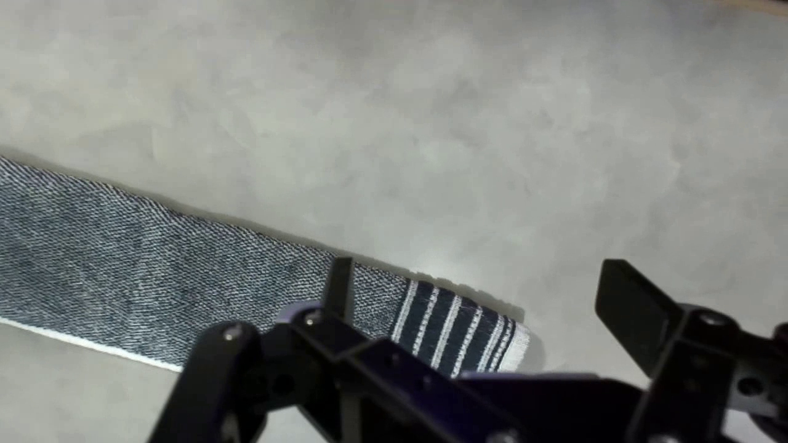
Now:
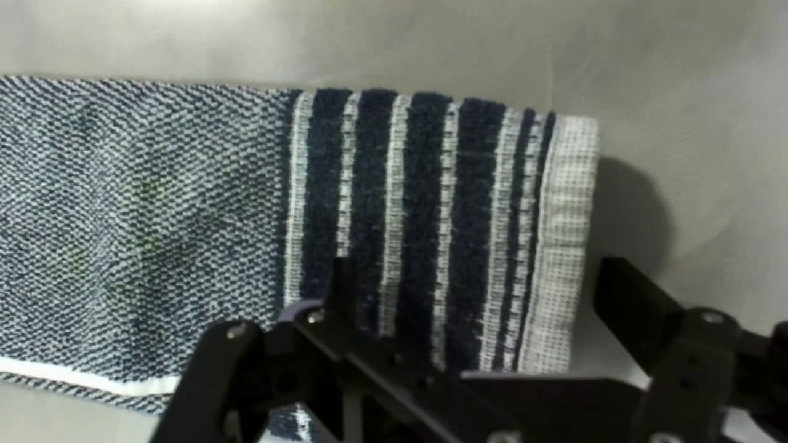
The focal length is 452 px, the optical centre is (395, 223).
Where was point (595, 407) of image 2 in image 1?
on the gripper
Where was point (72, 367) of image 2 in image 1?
hidden
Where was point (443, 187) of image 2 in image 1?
[468, 340]
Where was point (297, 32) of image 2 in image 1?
[410, 246]
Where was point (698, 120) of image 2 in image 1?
[563, 325]
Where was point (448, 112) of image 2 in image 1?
[477, 315]
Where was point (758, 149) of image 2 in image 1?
[580, 339]
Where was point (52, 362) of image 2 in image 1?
hidden
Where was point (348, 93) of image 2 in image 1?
[434, 290]
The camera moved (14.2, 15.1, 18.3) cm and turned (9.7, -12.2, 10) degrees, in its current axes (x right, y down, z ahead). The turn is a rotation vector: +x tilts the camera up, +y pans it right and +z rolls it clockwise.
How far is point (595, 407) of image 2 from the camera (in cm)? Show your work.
Match in image 1: it moves with the camera, so can't triangulate
Depth ~ 8.7 cm
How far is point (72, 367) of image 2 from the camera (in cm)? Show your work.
Match in image 1: hidden, so can't triangulate
Depth ~ 19.6 cm
